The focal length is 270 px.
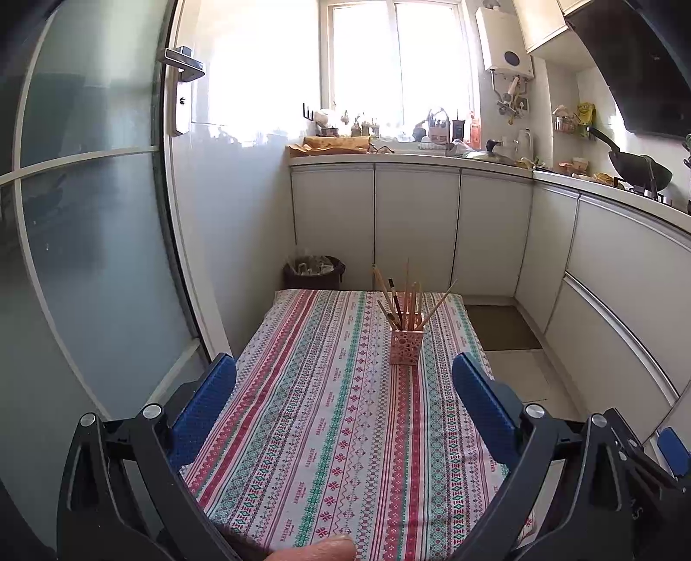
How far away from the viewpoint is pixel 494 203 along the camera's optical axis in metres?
1.091

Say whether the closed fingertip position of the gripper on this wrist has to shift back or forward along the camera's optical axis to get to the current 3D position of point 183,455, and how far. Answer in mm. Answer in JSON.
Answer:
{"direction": "back", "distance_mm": 70}

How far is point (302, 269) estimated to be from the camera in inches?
48.82

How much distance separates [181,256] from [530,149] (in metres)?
1.860

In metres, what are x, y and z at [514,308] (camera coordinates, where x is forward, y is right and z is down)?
(1.299, 0.960, 0.149)

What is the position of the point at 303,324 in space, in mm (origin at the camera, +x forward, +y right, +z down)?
(729, -118, 115)

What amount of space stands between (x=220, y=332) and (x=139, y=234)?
283 millimetres

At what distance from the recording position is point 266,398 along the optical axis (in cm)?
49.3

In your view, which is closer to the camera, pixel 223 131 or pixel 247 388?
pixel 247 388

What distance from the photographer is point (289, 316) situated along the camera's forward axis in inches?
30.15

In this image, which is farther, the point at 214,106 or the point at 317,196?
the point at 317,196

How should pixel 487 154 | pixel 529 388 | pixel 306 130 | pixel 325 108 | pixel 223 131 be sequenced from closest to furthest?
pixel 223 131
pixel 529 388
pixel 487 154
pixel 306 130
pixel 325 108

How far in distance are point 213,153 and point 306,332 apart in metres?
0.556

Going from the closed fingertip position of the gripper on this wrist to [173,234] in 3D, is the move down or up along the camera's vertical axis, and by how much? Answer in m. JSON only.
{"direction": "up", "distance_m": 0.115}

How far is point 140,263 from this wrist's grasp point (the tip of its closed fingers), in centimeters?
37.0

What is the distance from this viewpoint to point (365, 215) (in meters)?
1.223

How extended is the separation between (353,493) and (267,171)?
103.4 cm

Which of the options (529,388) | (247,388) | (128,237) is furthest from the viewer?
(529,388)

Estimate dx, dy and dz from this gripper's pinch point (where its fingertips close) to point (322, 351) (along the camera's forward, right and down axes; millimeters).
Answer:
(501, -56, 132)

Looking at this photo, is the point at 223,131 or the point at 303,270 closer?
the point at 223,131

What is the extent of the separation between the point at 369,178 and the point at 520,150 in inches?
42.04

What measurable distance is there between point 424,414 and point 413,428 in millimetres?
41

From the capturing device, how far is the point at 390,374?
0.557 meters

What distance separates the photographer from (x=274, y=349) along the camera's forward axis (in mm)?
634

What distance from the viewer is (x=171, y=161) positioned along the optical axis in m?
0.337

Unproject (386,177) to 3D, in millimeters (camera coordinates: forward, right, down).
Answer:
(1130, 185, -478)

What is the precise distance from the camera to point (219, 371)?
0.093 m
